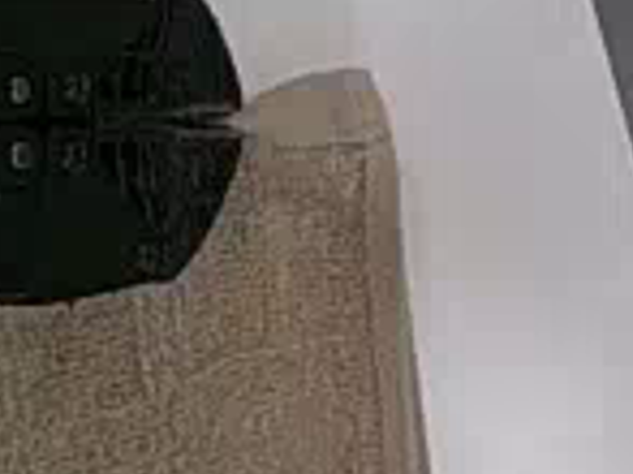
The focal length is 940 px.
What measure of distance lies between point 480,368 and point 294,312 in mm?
70

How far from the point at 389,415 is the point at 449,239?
56 mm

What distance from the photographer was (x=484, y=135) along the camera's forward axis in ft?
0.995

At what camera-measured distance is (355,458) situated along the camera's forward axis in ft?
0.934

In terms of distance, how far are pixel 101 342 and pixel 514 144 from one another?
5.55 inches

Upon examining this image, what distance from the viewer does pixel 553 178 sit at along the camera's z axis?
31.7 cm

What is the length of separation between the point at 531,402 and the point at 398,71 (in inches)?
4.74

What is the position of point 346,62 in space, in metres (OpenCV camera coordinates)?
(0.009, -0.051, 0.279)

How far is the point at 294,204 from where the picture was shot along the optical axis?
271mm

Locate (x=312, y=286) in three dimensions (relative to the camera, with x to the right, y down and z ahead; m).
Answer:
(0.000, 0.014, 0.276)

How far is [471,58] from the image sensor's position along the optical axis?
0.984 feet

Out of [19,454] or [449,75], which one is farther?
[449,75]

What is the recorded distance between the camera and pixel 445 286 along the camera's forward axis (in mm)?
298

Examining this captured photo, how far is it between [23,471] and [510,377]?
0.476 feet

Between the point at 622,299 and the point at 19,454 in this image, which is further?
the point at 622,299

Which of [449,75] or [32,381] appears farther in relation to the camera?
[449,75]

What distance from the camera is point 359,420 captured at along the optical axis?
285 millimetres

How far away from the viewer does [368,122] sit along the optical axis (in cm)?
27.9

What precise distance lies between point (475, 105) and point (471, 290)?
6.0 cm

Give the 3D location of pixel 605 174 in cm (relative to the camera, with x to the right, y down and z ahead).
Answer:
(10.5, -2.2, 32.9)

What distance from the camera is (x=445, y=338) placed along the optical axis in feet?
0.980
